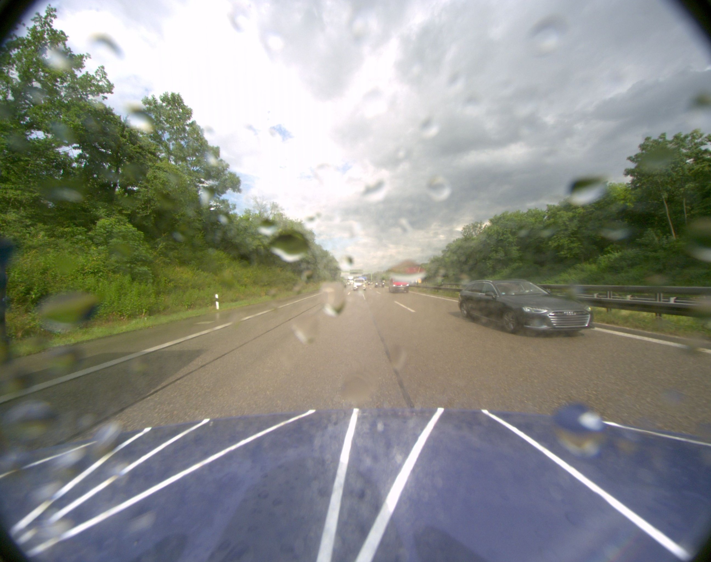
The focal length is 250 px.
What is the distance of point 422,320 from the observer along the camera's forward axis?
9925 millimetres

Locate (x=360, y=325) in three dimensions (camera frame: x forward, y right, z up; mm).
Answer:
(9194, 131, -1527)

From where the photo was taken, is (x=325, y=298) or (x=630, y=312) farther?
(x=325, y=298)

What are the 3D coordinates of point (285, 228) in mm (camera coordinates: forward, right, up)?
(44513, -12641, 9912)

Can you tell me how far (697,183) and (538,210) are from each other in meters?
36.9

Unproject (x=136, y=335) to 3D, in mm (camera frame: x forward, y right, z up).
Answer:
(9348, -8263, -1934)

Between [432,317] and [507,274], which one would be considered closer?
[432,317]

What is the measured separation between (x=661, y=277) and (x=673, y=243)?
18.4 feet

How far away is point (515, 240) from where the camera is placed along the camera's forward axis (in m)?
59.8

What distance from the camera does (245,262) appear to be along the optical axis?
3656 centimetres

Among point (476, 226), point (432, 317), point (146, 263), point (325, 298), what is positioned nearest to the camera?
point (432, 317)

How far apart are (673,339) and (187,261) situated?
28331 mm

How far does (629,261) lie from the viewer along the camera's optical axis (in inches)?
1274

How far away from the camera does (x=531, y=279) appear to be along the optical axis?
156 feet

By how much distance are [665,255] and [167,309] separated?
4886 centimetres

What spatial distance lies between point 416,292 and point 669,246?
3089cm

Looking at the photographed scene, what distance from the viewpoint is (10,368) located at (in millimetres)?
1967

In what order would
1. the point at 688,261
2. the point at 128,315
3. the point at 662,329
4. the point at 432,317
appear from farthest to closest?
1. the point at 688,261
2. the point at 128,315
3. the point at 432,317
4. the point at 662,329

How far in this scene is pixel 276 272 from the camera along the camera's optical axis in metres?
38.1

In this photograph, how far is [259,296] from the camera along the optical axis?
28.2 meters

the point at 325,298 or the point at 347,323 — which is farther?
the point at 325,298

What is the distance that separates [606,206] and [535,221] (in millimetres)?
17806

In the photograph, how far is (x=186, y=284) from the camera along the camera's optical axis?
18857 millimetres
